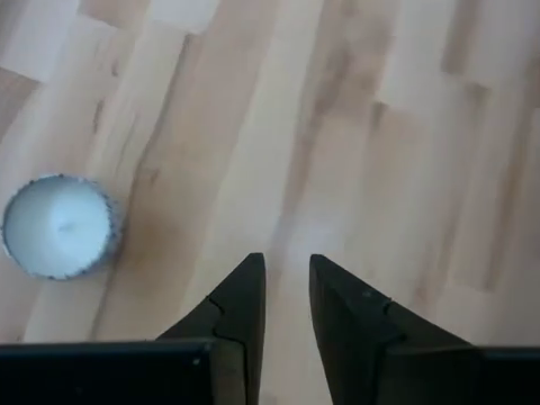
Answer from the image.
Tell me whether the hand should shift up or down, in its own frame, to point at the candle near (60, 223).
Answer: In the gripper's frame, the vertical direction toward the candle near (60, 223) is down.
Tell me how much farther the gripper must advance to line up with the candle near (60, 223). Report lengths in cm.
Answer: The forward offset of the candle near (60, 223) from the gripper's fingertips along the approach axis is 9.2 cm.
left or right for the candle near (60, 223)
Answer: Relative to the gripper, the candle near (60, 223) is on the left.
